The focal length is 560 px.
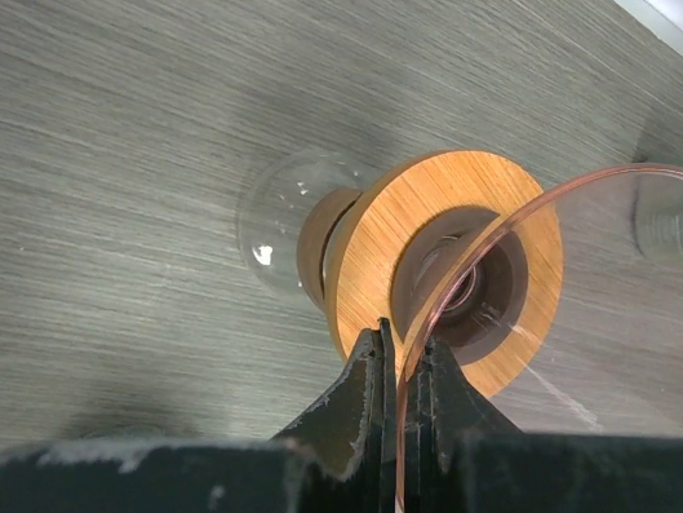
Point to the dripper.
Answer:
(449, 265)

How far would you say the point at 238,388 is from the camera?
332 mm

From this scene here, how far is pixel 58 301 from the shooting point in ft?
0.949

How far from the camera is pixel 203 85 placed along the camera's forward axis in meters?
0.294

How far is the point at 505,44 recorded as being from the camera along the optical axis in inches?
13.98

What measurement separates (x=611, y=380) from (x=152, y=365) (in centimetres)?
23.6

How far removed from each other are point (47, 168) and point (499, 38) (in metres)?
0.267

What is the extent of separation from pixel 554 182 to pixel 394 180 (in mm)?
254

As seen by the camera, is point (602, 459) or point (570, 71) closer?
point (602, 459)

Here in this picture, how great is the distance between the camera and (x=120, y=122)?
28.4cm

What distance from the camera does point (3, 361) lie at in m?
0.286

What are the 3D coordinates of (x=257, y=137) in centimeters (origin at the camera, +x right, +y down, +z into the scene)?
(-4.4, -6.3, 30.9)

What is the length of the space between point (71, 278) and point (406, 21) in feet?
0.747

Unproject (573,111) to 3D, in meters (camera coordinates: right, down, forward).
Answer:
(0.168, -0.105, 0.387)

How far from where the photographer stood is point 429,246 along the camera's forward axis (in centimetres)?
18.8

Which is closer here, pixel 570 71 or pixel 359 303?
pixel 359 303

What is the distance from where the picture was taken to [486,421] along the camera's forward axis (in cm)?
8.1

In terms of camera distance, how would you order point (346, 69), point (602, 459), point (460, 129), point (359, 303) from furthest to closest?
point (460, 129) → point (346, 69) → point (359, 303) → point (602, 459)
